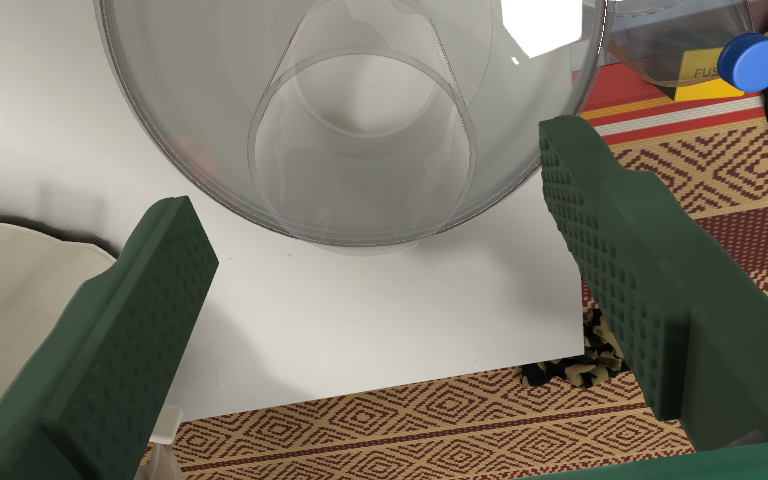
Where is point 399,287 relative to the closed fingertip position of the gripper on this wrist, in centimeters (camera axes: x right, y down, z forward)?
(1.3, 3.9, 16.9)

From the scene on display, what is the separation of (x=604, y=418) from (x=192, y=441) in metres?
0.723

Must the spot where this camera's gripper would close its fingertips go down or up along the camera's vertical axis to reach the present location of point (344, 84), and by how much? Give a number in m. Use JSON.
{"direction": "up", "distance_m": 0.057}

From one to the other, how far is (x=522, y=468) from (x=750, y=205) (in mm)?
607

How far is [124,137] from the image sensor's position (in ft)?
0.867

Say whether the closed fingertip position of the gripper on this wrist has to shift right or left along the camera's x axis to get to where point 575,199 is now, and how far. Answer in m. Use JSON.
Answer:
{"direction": "right", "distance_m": 0.041}

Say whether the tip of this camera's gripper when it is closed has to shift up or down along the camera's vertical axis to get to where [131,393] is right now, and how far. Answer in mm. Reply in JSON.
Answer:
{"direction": "down", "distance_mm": 40}

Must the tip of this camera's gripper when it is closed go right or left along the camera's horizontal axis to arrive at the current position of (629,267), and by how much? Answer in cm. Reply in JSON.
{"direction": "right", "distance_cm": 4.1}

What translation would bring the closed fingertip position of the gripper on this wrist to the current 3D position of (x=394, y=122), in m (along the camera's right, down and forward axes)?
(0.009, -0.042, 0.116)

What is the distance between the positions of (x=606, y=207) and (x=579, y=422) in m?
0.993

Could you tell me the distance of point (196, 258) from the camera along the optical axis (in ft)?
0.455

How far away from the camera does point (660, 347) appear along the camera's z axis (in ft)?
0.257

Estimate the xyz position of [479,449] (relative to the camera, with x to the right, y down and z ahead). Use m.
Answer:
(0.173, 0.379, 1.022)

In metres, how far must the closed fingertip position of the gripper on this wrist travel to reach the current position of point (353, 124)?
0.124

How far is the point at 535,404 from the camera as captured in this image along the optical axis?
95.9cm

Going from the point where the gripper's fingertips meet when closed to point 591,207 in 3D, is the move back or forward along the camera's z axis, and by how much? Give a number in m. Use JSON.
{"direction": "back", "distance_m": 0.046}

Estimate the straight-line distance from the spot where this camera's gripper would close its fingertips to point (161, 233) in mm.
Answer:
51

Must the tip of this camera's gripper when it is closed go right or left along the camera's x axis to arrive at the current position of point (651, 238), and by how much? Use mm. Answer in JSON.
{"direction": "right", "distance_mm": 45}

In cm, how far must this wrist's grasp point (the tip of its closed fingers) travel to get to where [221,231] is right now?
16.8

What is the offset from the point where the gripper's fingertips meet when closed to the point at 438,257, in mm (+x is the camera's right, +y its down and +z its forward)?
(34, 22, 159)
